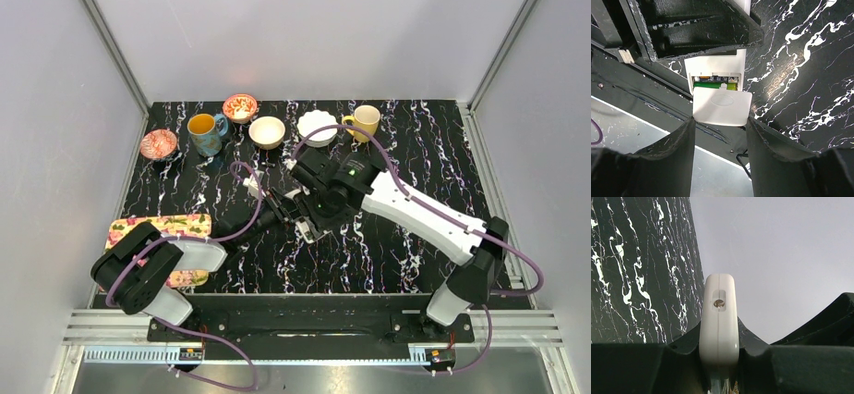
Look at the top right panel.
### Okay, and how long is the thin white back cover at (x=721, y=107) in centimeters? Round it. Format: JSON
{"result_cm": 5}

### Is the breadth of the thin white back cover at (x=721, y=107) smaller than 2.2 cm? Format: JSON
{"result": false}

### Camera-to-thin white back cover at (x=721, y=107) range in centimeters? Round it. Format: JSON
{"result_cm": 14}

